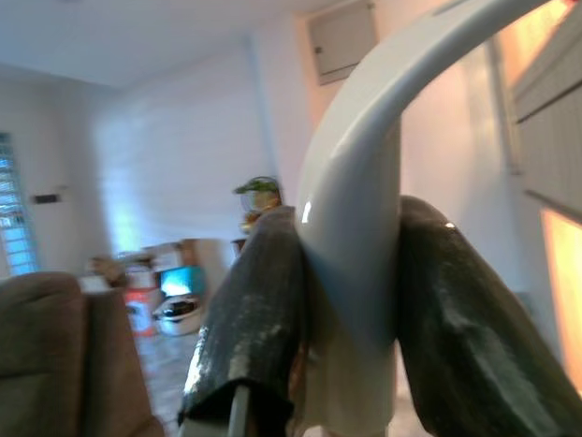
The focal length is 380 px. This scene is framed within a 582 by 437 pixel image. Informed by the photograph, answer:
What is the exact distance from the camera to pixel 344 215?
2.65 inches

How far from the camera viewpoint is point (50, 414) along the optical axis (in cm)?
88.1

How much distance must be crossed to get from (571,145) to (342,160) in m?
1.179

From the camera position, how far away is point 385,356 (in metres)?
0.083

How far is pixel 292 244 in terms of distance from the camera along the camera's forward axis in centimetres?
7.4

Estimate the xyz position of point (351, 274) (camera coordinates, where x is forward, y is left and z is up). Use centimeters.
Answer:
(7.2, -1.1, -1.1)

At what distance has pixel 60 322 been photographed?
927 mm

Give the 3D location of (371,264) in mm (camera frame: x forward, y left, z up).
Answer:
(72, -15, -9)

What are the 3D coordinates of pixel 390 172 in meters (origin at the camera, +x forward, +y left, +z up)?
(0.065, -0.017, 0.008)

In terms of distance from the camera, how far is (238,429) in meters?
0.090

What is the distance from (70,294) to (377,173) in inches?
43.10

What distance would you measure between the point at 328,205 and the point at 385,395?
2.04 inches

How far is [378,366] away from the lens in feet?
0.275

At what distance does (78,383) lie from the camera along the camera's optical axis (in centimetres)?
93.8

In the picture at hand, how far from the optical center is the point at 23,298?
35.98 inches

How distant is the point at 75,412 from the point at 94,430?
0.068 m

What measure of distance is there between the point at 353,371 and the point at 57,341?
104.6cm

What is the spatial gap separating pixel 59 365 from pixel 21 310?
16.0cm
